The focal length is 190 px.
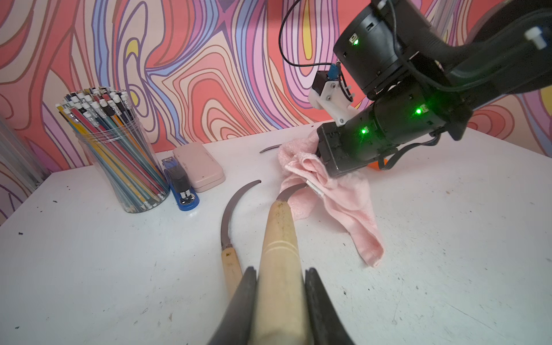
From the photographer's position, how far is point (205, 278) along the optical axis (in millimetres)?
259

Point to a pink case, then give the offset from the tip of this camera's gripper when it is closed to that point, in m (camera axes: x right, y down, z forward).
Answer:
[198, 168], offset (-0.164, -0.053, 0.309)

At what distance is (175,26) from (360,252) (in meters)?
0.578

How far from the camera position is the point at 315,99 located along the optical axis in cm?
30.7

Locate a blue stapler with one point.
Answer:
(180, 188)

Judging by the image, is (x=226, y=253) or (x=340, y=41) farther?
(x=226, y=253)

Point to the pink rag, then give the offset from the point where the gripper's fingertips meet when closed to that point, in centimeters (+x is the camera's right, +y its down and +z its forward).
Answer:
(344, 206), offset (9.8, 0.0, 18.6)

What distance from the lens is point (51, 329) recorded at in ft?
0.725

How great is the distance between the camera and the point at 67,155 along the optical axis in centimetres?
49.4

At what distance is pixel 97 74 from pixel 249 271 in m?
0.591

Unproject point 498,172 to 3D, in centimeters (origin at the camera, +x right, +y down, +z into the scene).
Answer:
(46.8, 0.7, 40.8)

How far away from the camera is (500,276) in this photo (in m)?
0.248

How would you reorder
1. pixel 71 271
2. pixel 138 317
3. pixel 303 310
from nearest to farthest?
pixel 303 310, pixel 138 317, pixel 71 271

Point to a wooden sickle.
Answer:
[279,236]

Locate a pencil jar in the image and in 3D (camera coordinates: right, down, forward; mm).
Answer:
(118,155), at (-245, -21, 298)

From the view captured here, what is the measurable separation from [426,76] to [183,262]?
1.160 ft

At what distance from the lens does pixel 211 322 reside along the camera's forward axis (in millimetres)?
220

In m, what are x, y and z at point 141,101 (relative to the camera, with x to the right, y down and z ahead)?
(-0.348, -0.163, 0.492)

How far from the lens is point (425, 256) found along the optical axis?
273 mm

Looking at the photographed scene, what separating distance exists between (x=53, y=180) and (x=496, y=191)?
934 millimetres

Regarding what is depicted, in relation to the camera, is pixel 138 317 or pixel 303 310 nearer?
pixel 303 310

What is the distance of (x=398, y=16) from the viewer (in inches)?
6.91
